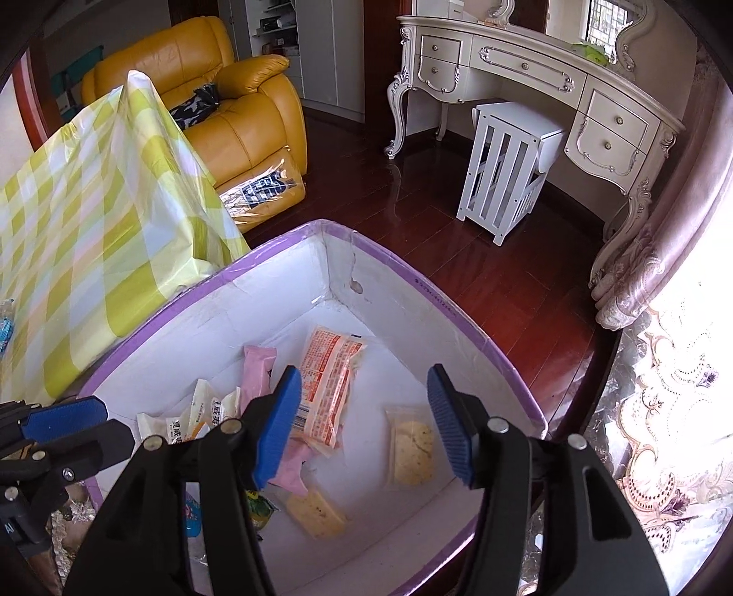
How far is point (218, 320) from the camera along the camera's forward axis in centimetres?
23.2

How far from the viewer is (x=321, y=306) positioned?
0.317 metres

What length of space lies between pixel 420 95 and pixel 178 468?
5.430 ft

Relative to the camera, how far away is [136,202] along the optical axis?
216mm

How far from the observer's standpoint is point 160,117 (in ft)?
0.684

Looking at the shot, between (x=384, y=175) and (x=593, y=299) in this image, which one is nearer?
(x=593, y=299)

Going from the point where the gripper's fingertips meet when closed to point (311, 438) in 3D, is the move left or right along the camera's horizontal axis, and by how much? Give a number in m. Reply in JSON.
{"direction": "left", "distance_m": 0.044}

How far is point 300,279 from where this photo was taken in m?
0.268

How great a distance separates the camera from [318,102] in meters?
1.792

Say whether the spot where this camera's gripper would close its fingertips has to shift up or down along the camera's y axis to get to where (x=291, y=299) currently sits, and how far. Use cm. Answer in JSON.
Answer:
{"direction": "up", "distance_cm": 3.9}

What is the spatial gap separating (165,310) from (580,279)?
127.6 cm

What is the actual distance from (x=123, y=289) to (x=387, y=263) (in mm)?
221

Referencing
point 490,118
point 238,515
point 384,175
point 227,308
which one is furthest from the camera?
point 384,175

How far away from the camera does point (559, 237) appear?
3.436 feet

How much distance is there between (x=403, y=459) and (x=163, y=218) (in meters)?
0.298

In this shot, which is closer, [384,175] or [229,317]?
[229,317]

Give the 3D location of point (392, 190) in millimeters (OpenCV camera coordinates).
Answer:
(120, -497, 1195)

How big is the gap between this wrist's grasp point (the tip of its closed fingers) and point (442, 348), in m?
0.102

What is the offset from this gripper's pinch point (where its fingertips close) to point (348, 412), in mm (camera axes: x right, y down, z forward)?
(-17, 69, 125)

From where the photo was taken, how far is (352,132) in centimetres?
158.3

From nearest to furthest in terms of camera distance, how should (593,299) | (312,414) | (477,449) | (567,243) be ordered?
(477,449) < (312,414) < (593,299) < (567,243)

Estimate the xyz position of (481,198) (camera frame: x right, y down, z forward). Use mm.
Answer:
(428, -383, 933)

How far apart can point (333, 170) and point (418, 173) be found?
426 millimetres

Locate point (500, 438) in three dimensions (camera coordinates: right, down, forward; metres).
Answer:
(0.038, 0.038, 0.066)

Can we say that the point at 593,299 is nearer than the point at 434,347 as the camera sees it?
No

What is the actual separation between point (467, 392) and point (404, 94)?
4.606ft

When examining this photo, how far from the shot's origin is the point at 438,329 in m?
0.205
